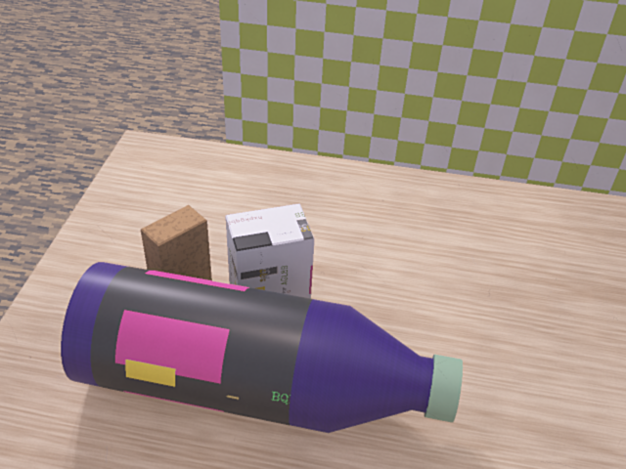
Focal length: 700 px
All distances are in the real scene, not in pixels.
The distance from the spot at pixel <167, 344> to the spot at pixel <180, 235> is 0.072 metres.
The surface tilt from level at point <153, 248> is 89 deg.
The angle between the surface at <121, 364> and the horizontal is 70 deg.
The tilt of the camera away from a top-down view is 47 deg.
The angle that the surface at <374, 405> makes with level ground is 76 deg.
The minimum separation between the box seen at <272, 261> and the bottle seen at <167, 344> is 0.005 metres.
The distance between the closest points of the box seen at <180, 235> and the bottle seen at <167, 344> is 0.007 metres.
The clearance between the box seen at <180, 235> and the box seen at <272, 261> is 0.012 metres.
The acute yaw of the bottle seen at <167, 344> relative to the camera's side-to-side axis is 11 deg.
